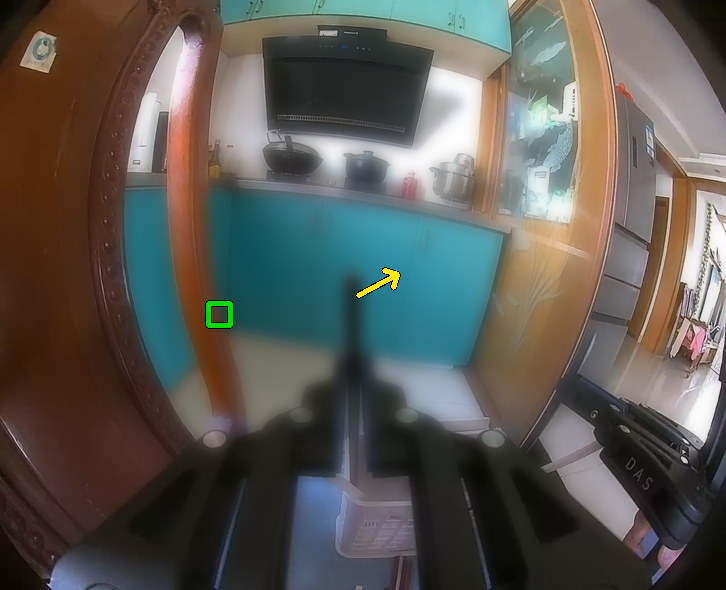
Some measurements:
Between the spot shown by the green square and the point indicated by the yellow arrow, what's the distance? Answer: Estimated: 1034 mm.
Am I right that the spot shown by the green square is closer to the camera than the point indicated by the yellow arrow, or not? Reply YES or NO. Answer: YES
